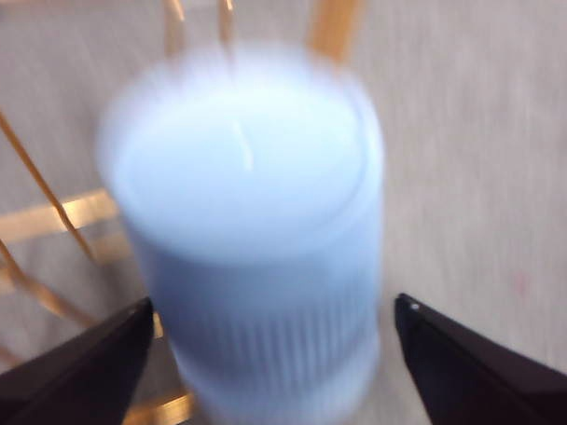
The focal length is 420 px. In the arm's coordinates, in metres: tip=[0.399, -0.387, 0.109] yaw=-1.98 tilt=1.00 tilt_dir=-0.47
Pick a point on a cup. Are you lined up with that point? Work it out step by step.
Cup: pixel (250, 232)
Spot straight below the gripper: (275, 309)
Error right in the image ~ -0.010 m
Error up in the image ~ -0.005 m (measured parallel to the ground, though from here the point appears above the landing spot)
Image right, in the arm's axes = (cos(yaw), sin(yaw)) = (cos(-1.98), sin(-1.98)) = (-0.398, -0.917)
Image up, in the arm's axes = (-sin(yaw), cos(yaw)) = (0.917, -0.398)
Move = error right * image right + error up * image up = -0.010 * (-0.398, -0.917) + (-0.005) * (0.917, -0.398) = (-0.001, 0.011) m
New position = tip + move = (0.399, -0.387) + (-0.001, 0.011) = (0.398, -0.376) m
Distance to move = sqrt((-0.001)**2 + 0.011**2) = 0.011 m
Lined up (within 0.02 m)? 0.011 < 0.02, so yes
